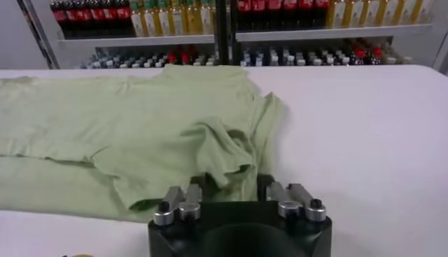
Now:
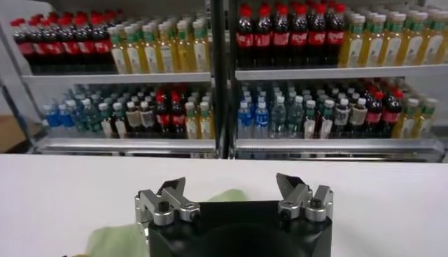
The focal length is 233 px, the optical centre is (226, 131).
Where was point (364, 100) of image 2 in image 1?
[347, 59]
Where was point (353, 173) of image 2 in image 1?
[296, 70]
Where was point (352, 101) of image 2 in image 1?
[338, 61]
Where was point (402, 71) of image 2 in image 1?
[381, 31]
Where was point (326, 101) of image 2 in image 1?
[315, 60]
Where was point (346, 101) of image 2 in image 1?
[331, 59]
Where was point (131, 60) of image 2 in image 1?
[148, 24]
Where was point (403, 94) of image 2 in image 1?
[383, 54]
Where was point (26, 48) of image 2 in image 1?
[60, 15]
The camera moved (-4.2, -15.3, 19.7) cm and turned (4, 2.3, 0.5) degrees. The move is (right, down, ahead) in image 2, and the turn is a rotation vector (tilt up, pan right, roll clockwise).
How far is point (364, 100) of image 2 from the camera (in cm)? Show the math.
Match in image 1: (347, 59)
Lens distortion: small
Corrected for the turn = (347, 59) rotated by (-4, -2.3, -0.5) degrees = (333, 77)
Parallax in x = 333 − 364 = -31 px
Pixels from centre = 333 − 226 = 107 px
Depth = (focal length × move right − pixels from centre × move ahead) / parallax = (233 × (-4.2) − 107 × 19.7) / (-31) = (-978.6 − 2107.9) / (-31) = -3086.5 / (-31) = 99.6 cm
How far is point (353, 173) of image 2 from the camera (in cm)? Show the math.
Match in image 1: (296, 70)
Lens distortion: small
Corrected for the turn = (296, 70) rotated by (-4, -2.3, -0.5) degrees = (284, 87)
Parallax in y = 87 − 173 = -86 px
Pixels from centre = 87 − 131 = -44 px
Depth = (focal length × move down − pixels from centre × move ahead) / parallax = (233 × (-15.3) − (-44) × 19.7) / (-86) = (-3564.9 − (-866.8)) / (-86) = -2698.1 / (-86) = 31.4 cm
